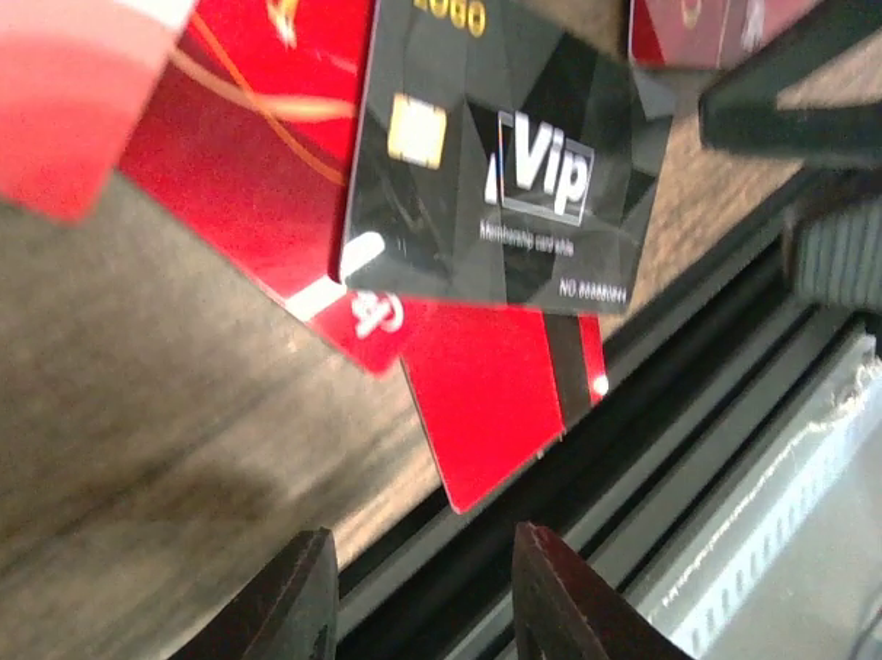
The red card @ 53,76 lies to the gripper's left.
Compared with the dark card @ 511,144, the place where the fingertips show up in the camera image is lower.
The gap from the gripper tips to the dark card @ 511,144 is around 7.6 cm.
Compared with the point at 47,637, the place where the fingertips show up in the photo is higher.
